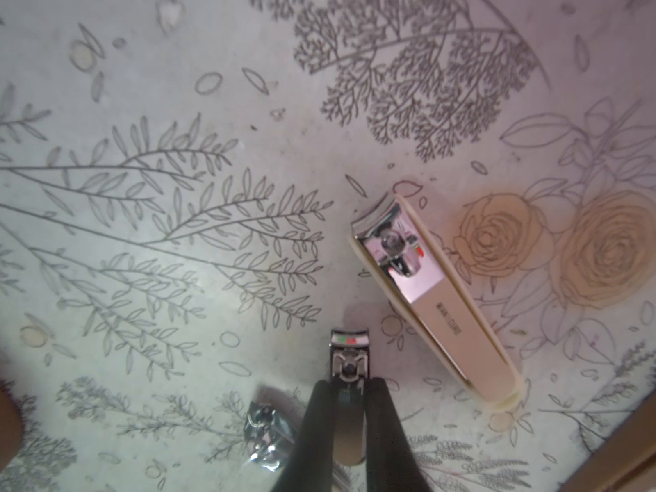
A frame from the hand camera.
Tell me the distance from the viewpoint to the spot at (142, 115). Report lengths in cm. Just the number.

7.7

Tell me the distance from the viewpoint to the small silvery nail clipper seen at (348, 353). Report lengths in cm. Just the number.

9.4

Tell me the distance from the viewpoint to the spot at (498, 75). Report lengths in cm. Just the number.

7.4

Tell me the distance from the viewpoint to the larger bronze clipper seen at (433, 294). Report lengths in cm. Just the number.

7.6

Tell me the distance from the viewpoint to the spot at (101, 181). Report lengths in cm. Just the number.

8.3

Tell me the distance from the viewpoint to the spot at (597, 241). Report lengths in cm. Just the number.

8.6

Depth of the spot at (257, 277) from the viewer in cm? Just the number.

9.1

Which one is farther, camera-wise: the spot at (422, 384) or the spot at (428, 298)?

spot at (422, 384)

